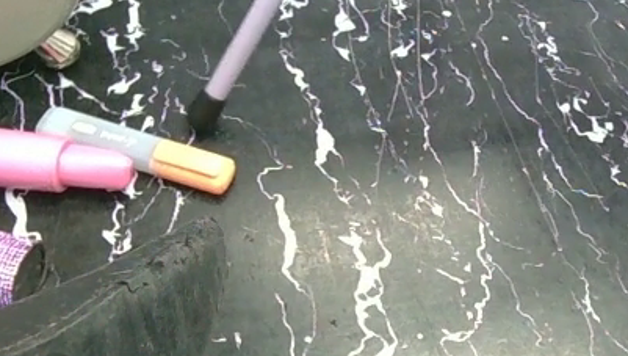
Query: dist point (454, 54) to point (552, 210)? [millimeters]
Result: 140 mm
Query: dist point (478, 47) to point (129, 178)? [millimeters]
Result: 257 mm
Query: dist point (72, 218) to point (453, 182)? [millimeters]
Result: 225 mm
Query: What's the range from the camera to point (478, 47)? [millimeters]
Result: 490 mm
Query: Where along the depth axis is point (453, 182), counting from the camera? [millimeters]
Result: 429 mm
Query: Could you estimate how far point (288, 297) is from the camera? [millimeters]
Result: 389 mm
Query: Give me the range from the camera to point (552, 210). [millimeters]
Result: 418 mm
